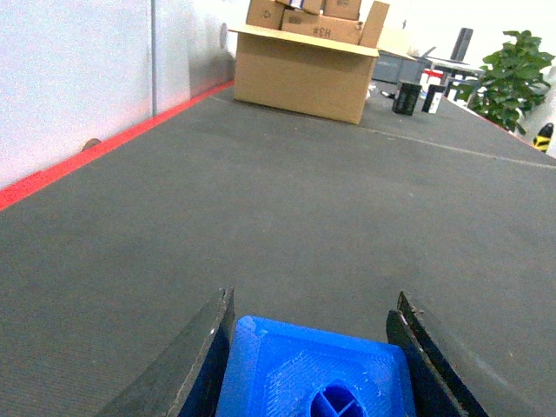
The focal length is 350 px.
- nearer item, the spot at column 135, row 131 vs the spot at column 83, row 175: The spot at column 83, row 175.
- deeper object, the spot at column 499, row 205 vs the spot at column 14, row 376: The spot at column 499, row 205.
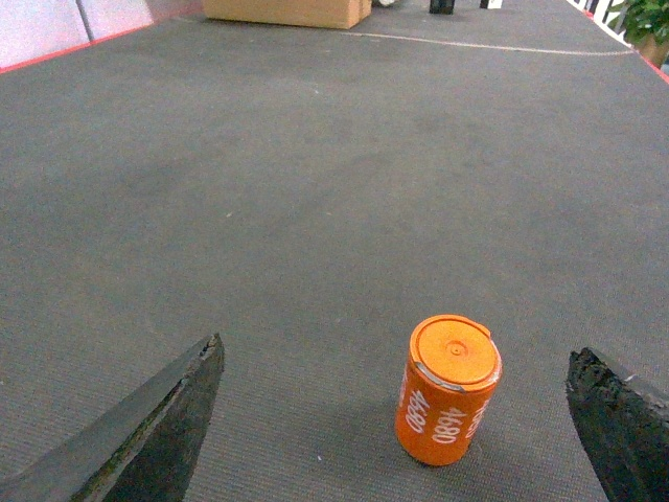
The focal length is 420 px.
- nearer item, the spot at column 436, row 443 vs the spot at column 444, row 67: The spot at column 436, row 443.
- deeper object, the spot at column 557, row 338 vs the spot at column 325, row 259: The spot at column 325, row 259.
